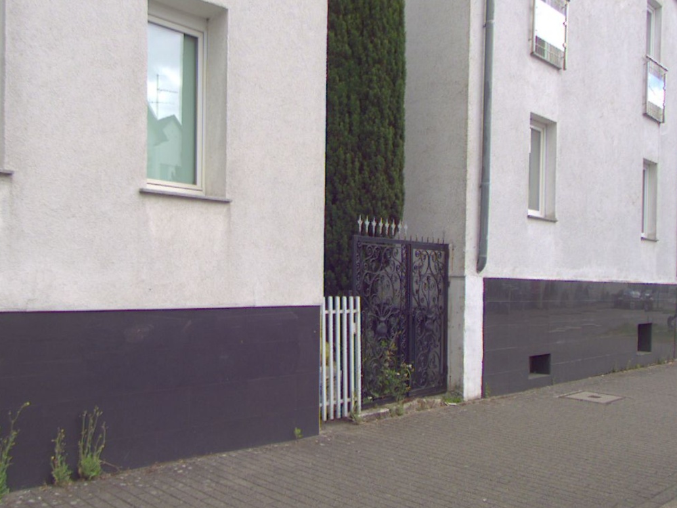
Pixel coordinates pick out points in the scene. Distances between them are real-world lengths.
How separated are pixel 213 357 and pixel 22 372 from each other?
1.59 meters

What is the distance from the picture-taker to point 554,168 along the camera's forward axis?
1052cm

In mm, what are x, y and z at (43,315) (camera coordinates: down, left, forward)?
(376, 1898, 4109)

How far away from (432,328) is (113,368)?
4.58 metres

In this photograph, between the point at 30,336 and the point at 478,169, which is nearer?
the point at 30,336

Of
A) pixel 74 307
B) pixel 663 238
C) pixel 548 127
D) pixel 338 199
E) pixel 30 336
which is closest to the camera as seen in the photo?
pixel 30 336

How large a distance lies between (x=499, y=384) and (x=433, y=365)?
0.99m

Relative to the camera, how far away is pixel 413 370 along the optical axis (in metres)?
7.86

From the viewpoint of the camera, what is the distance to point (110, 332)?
449cm

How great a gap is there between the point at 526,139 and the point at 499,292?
210 centimetres

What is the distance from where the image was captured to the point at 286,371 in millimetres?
5825

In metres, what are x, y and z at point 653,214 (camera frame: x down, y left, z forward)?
(-0.70, -5.97, 14.08)

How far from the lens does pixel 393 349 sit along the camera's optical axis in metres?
7.95

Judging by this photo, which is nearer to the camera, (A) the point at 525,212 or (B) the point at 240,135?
(B) the point at 240,135

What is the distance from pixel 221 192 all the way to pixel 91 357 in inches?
67.5

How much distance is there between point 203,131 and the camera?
218 inches

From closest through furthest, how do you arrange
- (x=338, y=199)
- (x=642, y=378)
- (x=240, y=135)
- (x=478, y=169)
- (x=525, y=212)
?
(x=240, y=135)
(x=338, y=199)
(x=478, y=169)
(x=525, y=212)
(x=642, y=378)

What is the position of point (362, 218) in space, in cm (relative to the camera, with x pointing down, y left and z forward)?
(-35, -23, 716)

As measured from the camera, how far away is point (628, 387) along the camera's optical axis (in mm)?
10284

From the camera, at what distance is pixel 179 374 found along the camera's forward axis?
16.2 feet

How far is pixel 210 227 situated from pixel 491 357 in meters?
4.88

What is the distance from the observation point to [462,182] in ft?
28.0

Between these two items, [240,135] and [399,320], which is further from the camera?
[399,320]
